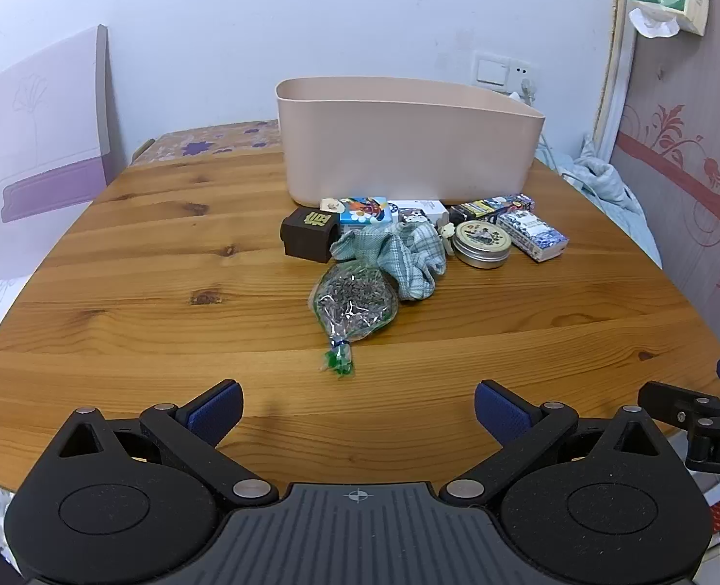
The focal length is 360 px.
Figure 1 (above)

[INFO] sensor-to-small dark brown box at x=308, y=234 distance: 11 inches
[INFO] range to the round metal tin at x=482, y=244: 12 inches
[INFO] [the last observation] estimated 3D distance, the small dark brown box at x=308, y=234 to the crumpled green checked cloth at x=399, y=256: 3 inches
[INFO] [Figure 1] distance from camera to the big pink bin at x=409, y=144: 12 inches
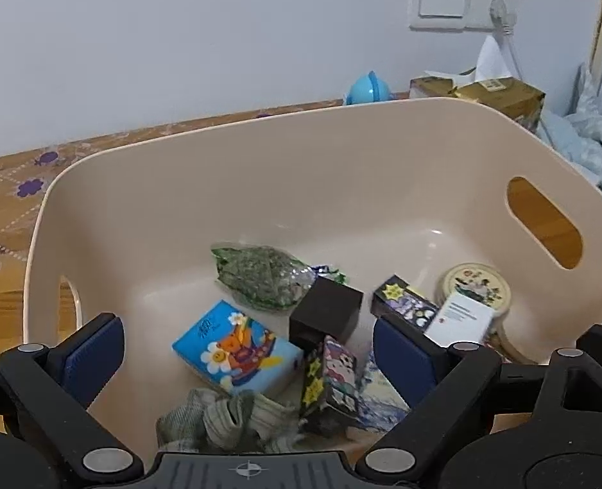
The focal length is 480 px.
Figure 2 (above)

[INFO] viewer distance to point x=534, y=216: 16 inches
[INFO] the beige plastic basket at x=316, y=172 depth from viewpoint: 12 inches
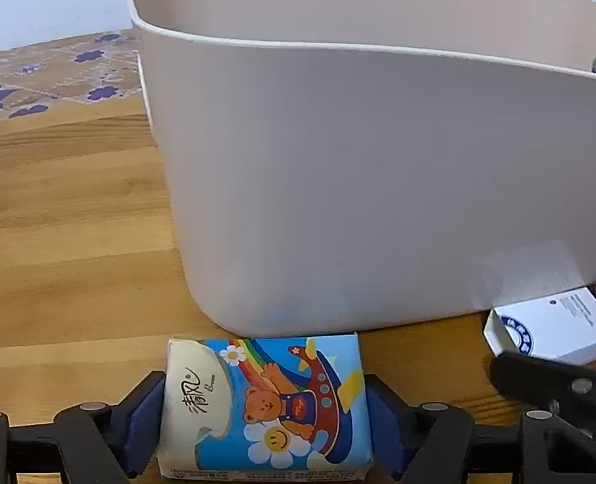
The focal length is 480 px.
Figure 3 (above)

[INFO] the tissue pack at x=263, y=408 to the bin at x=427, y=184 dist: 3 inches
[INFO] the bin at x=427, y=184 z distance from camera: 5 inches
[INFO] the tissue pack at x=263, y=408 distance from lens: 5 inches
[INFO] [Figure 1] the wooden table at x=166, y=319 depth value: 10 inches
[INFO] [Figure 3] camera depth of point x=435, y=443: 3 inches
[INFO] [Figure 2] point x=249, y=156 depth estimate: 12 inches
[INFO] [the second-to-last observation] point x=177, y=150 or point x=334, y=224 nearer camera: Point x=177, y=150
